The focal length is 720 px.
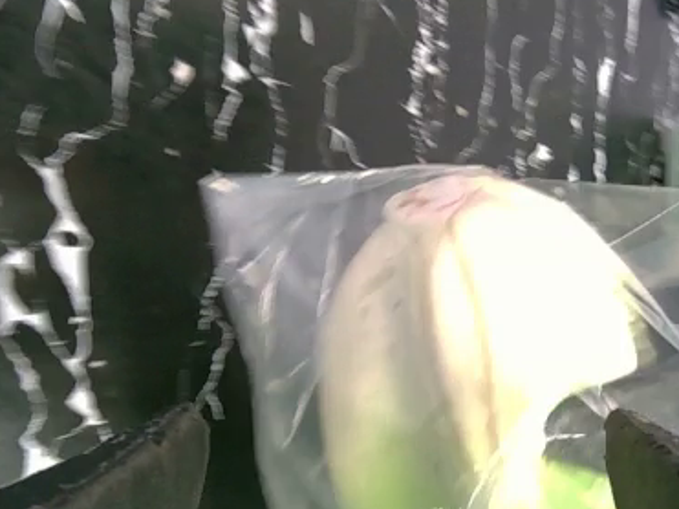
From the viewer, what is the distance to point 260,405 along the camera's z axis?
10.16 inches

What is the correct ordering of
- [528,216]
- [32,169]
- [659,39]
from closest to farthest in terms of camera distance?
[528,216] → [32,169] → [659,39]

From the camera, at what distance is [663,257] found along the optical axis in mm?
185

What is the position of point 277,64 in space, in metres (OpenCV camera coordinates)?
(-0.022, -0.068, 0.270)

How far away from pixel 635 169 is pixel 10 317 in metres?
0.440

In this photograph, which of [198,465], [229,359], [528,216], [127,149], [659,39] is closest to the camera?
[198,465]

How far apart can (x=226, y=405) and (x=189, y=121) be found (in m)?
0.097

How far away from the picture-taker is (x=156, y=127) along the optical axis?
0.772ft

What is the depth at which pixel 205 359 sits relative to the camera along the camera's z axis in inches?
9.79

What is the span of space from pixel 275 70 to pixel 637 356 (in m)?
0.166

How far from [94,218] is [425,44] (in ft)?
0.583

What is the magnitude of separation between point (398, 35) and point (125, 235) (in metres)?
0.155

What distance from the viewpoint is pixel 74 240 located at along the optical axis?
21.7 cm

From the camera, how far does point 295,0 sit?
0.275 metres

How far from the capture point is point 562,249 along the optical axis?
169mm

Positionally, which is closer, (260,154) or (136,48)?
(136,48)

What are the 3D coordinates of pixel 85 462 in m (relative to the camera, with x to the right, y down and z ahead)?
(-0.038, 0.031, 0.109)

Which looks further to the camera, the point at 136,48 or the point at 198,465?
the point at 136,48

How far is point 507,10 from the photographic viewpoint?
38.0 cm

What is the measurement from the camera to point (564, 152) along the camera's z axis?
0.431 m

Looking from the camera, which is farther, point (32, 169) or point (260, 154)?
point (260, 154)

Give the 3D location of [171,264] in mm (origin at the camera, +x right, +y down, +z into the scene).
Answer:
(-54, 4, 239)

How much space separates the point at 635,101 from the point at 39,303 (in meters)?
0.439
